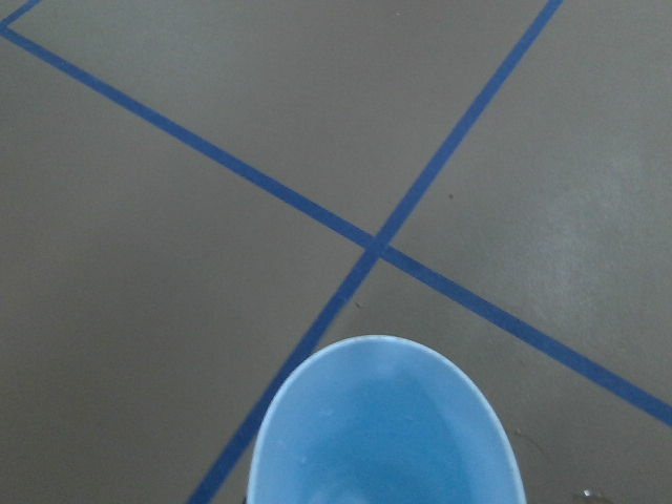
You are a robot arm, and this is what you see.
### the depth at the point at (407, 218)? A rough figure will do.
12 inches

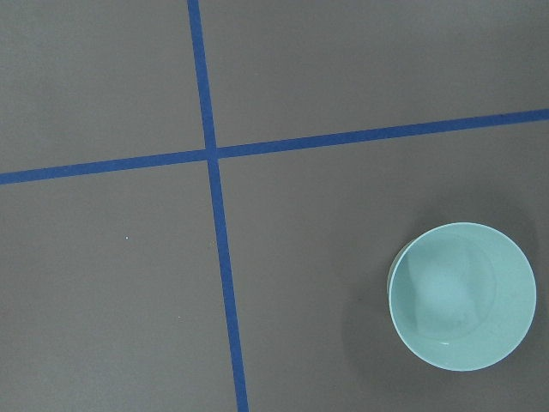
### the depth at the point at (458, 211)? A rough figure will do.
15 inches

